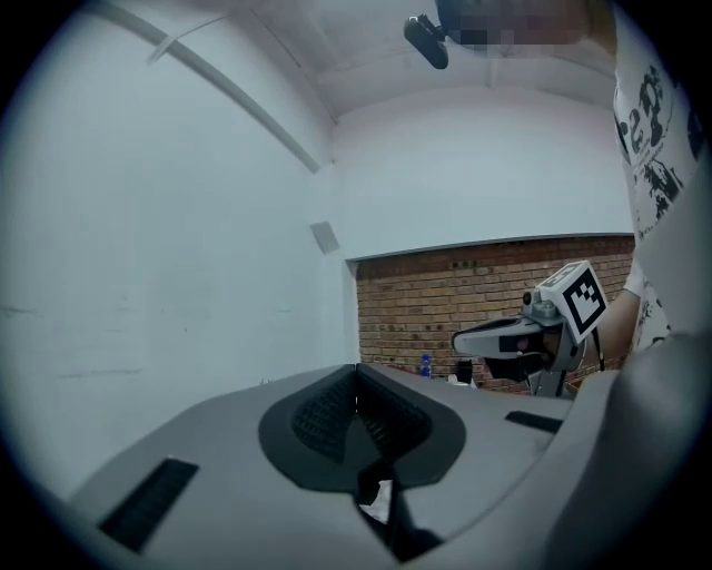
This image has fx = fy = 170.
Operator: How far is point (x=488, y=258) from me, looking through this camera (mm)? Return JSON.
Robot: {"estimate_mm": 1087}
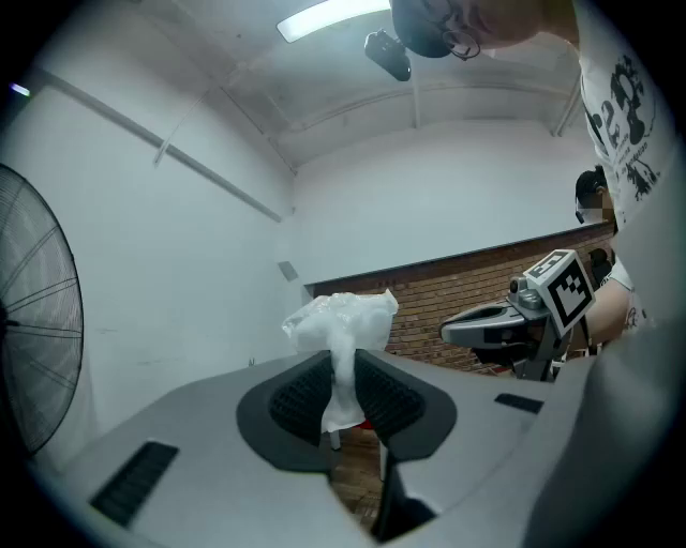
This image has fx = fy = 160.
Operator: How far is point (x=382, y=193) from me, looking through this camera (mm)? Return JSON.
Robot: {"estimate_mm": 1793}
